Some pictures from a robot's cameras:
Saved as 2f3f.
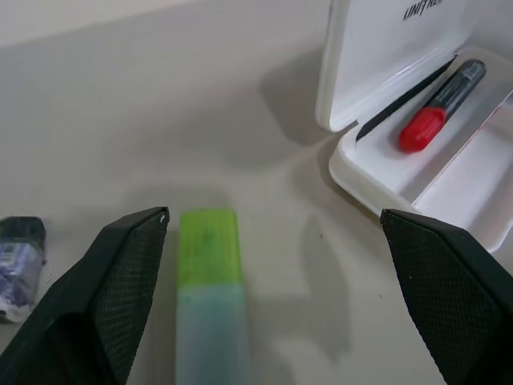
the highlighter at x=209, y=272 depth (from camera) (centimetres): 11.9
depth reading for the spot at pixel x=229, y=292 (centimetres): 11.6
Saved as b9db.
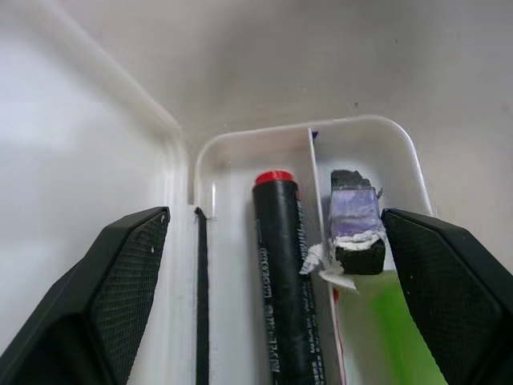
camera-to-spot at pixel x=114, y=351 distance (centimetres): 6.3
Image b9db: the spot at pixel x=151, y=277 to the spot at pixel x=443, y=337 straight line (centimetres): 7.2
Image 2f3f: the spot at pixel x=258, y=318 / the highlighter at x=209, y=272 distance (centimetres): 3.0
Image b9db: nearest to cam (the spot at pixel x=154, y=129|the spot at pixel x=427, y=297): spot at pixel x=427, y=297
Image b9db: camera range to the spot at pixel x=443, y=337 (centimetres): 6.9
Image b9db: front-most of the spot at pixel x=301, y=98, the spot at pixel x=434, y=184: spot at pixel x=434, y=184
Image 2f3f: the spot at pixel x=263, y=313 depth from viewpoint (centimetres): 13.0
